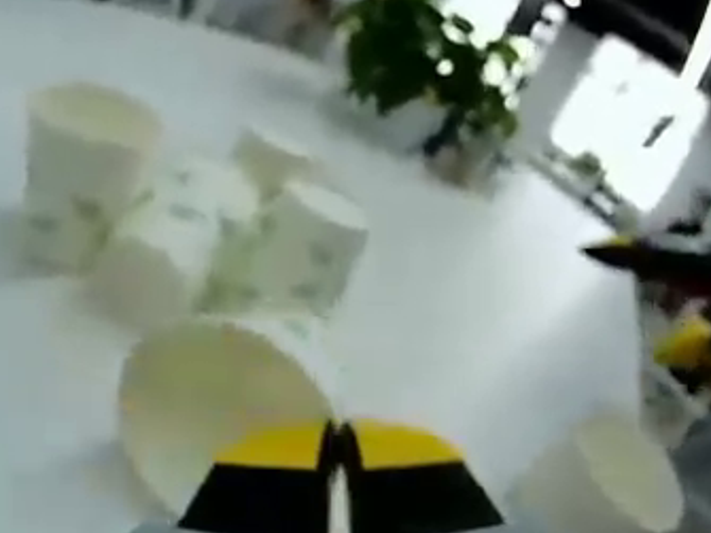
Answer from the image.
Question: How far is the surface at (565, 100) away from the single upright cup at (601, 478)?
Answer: A straight line from the surface at (565, 100) to the single upright cup at (601, 478) would be 551.5 centimeters long.

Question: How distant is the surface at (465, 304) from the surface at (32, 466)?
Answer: Taking depth into account, the surface at (32, 466) and the surface at (465, 304) are 37.2 centimeters apart.

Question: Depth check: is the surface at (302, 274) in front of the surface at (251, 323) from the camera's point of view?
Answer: No.

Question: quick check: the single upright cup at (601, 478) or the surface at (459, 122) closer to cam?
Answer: In the depth comparison of the single upright cup at (601, 478) and the surface at (459, 122), the closer one is the single upright cup at (601, 478).

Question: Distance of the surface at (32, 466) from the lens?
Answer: The surface at (32, 466) is at a depth of 12.4 centimeters.

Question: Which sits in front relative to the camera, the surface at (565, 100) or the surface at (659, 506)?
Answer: Between the surface at (565, 100) and the surface at (659, 506), the lens is nearest to the surface at (659, 506).

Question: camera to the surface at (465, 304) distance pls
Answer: The surface at (465, 304) lies at roughly 42.1 centimeters from the camera.

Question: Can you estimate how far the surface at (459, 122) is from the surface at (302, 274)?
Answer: Straight-line distance, the surface at (302, 274) to the surface at (459, 122): 66.4 centimeters.

